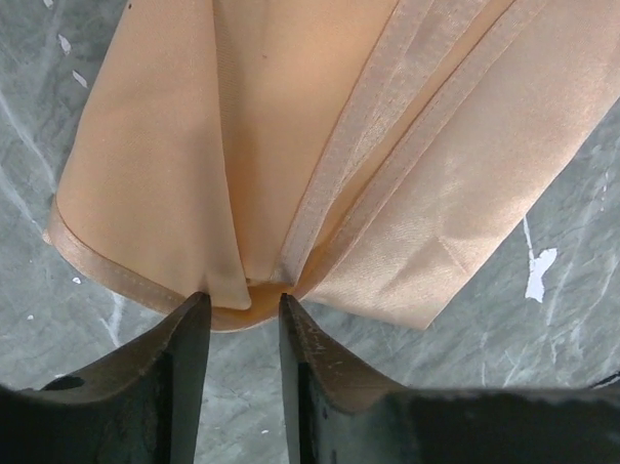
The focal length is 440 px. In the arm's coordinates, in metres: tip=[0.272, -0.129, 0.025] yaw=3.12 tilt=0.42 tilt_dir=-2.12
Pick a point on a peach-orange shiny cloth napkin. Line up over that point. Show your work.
Peach-orange shiny cloth napkin: pixel (327, 142)
Going straight down, the gripper lands at: (242, 299)
Error right in the image ~ 0.029 m
Error up in the image ~ 0.050 m
Image right, in the arm's axes = (cos(yaw), sin(yaw)) = (cos(3.12), sin(3.12)) = (-1.000, 0.022)
Image up, in the arm's axes = (-sin(yaw), cos(yaw)) = (-0.022, -1.000)
Move = error right * image right + error up * image up = 0.029 * (-1.000, 0.022) + 0.050 * (-0.022, -1.000) = (-0.030, -0.049) m
Target = tip + move = (0.272, -0.129) + (-0.030, -0.049) = (0.242, -0.178) m
Distance to move = sqrt((-0.030)**2 + (-0.049)**2) = 0.057 m
Lined up before moving (within 0.02 m)? 0.057 >= 0.02, so no
